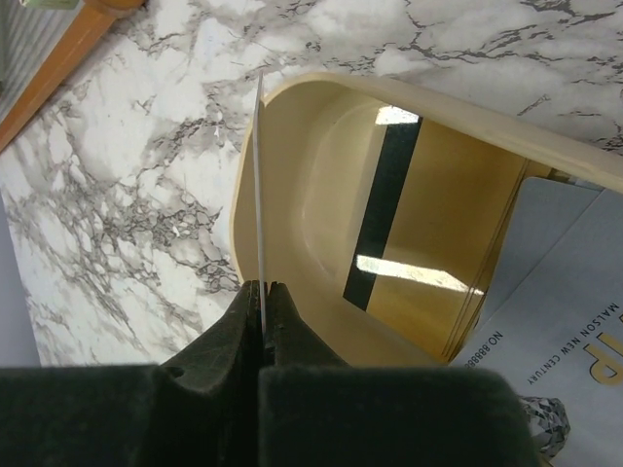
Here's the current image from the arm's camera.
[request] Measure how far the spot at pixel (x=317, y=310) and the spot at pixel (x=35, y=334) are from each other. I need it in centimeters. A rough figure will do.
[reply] The distance is about 64 centimeters.
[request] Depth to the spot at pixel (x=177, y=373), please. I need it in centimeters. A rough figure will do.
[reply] Approximately 7 centimeters.
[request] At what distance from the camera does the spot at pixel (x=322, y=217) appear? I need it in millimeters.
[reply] 191 millimeters or so.
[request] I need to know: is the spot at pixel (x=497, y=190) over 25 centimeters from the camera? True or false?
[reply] false
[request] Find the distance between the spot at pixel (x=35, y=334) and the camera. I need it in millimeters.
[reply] The depth is 632 millimeters.
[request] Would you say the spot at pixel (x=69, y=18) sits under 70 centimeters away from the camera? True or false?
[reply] true
